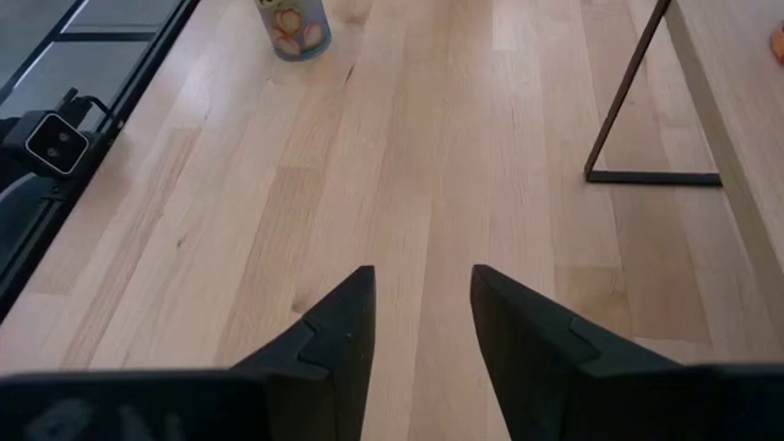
> What advance is still needed to bring the fingertips level with the small green-labelled can @ column 306, row 43?
approximately 36.2 centimeters
> Which direction, up or down in its own view, must the hand go to point right at the small green-labelled can @ column 306, row 43?
up
> How far should you strafe to line up with the small green-labelled can @ column 306, row 43?
10.1 centimeters left
